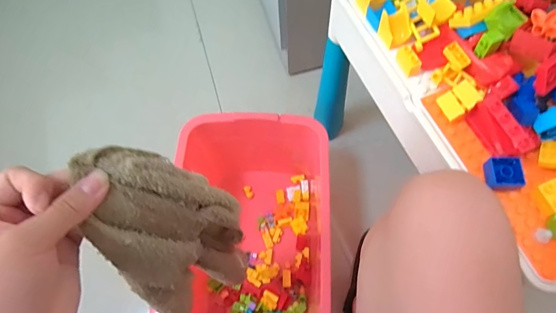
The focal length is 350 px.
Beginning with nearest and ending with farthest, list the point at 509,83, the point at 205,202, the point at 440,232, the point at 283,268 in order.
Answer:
the point at 440,232, the point at 205,202, the point at 509,83, the point at 283,268

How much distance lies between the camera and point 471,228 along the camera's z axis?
0.29 meters

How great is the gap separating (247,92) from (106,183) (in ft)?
2.57

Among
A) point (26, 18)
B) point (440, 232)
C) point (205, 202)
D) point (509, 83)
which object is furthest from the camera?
point (26, 18)

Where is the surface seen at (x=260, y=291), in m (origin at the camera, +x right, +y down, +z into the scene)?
(-0.036, 0.282, 0.728)

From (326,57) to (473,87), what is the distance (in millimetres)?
333

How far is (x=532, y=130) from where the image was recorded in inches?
14.64

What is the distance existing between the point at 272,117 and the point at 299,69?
344mm

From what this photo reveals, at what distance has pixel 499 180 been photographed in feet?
1.17

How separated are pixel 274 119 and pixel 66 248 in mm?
463

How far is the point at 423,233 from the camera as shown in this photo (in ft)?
0.97

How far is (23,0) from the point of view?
1142mm

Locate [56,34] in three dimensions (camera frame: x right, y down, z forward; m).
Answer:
(-0.699, -0.384, 1.207)

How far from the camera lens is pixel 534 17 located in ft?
1.28

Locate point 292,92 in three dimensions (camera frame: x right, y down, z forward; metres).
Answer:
(0.042, -0.179, 1.003)

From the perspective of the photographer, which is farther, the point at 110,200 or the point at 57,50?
the point at 57,50

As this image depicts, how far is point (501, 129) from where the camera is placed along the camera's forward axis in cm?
36.1

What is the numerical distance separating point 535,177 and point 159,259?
1.300ft

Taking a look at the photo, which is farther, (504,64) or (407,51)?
(407,51)

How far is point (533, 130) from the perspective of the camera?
37.1 centimetres

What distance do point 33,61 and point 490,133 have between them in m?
1.30

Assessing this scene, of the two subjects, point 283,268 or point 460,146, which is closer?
point 460,146

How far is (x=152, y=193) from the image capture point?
0.904ft
